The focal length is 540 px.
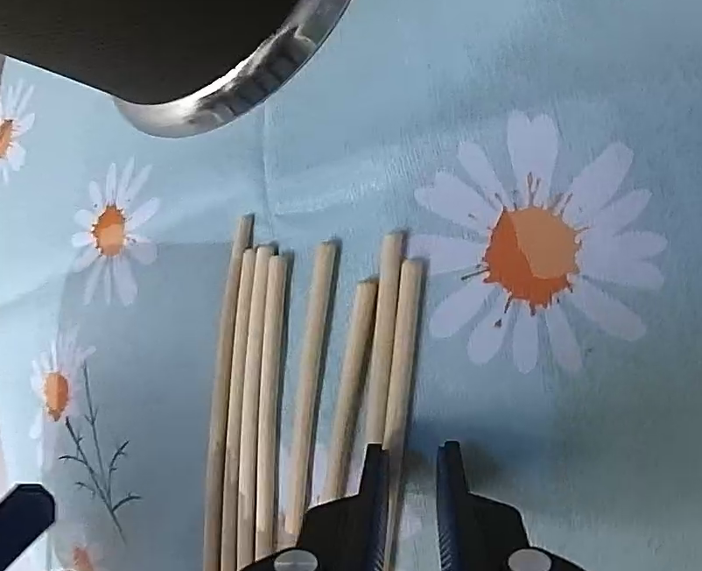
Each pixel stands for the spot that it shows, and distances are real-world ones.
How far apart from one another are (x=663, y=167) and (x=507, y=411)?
0.226 ft

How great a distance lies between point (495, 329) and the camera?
0.404ft

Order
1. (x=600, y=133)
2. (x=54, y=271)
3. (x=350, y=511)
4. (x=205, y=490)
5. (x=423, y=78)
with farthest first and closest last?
(x=54, y=271) > (x=205, y=490) > (x=423, y=78) > (x=600, y=133) > (x=350, y=511)

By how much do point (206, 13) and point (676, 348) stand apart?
147 mm

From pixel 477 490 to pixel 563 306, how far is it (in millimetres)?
49

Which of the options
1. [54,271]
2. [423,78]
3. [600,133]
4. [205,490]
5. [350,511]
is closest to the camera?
[350,511]

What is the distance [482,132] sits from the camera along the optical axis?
12.8cm

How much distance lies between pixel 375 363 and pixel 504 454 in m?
0.040

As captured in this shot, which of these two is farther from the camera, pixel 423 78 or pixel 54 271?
pixel 54 271

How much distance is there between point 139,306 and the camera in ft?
0.587

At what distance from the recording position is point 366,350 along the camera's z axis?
0.454 feet

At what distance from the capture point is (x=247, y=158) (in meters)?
0.161

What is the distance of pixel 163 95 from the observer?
0.163 m

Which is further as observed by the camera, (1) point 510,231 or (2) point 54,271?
(2) point 54,271

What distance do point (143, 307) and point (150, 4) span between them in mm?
101

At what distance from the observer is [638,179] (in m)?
0.110

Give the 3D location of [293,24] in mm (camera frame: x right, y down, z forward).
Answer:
(-19, -80, 150)

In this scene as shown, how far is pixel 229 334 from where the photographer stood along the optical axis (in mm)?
158

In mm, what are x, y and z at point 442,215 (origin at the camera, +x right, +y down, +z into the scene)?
(22, -17, 131)

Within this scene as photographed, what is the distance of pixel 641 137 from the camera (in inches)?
4.32

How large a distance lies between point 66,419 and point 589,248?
0.204 meters

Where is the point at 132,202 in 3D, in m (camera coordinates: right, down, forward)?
(-0.081, -0.031, 0.185)

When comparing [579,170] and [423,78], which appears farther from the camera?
[423,78]
